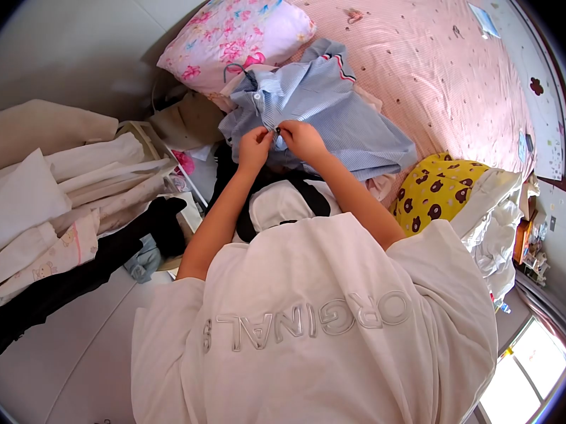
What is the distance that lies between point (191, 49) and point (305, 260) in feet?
2.02

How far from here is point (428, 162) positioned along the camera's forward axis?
2.074 feet

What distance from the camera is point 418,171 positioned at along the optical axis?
2.058ft

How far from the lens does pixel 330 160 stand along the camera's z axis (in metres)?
0.38

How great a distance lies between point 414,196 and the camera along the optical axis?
0.57m

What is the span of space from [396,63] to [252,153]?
2.201 ft

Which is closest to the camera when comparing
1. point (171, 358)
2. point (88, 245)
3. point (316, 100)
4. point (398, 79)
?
point (171, 358)

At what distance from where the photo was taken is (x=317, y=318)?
168mm

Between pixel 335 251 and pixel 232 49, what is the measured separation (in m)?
0.57

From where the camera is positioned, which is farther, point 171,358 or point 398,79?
point 398,79

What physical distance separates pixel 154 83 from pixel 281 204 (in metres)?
0.83

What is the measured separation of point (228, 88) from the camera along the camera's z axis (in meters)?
0.50

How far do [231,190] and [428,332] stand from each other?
1.157 feet

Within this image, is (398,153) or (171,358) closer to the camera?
(171,358)

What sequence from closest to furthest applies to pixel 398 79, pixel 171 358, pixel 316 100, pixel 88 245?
pixel 171 358 < pixel 88 245 < pixel 316 100 < pixel 398 79

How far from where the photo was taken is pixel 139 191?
1.524 ft

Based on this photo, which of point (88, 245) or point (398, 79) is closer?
point (88, 245)

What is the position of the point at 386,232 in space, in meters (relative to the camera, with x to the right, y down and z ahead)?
(0.177, 0.033, 0.339)

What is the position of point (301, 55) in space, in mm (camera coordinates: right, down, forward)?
(65, -495, 553)

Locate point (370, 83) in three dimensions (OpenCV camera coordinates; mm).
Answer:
(298, -432, 590)

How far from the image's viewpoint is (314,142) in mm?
381

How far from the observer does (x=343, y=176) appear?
0.38 meters

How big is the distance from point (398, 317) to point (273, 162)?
603mm
